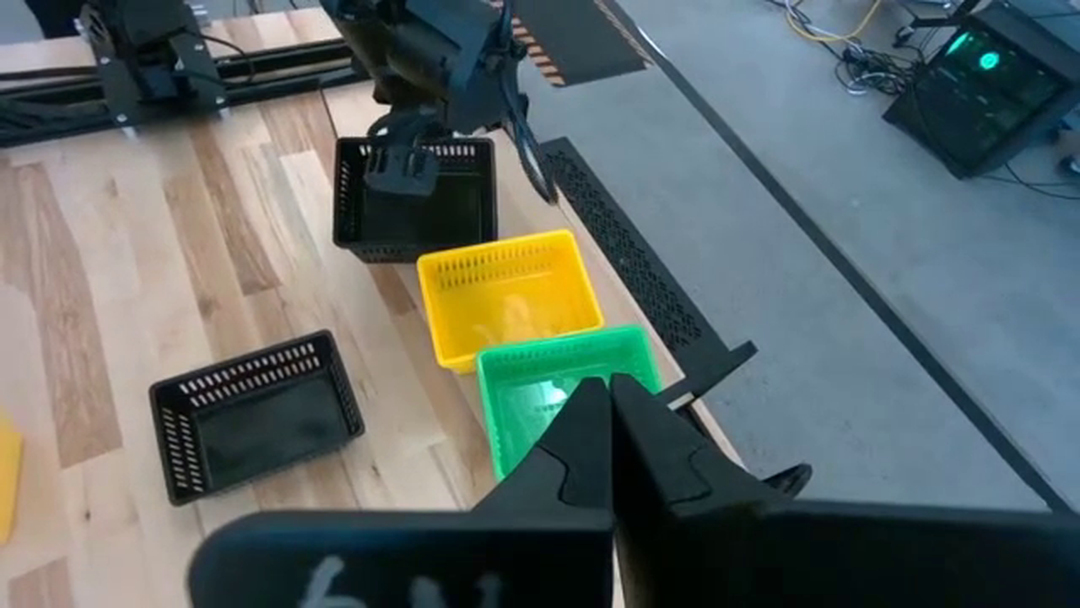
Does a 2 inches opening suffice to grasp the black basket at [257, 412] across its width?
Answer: No
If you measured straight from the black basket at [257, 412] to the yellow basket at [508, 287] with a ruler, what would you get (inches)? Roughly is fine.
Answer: I'd say 11 inches.
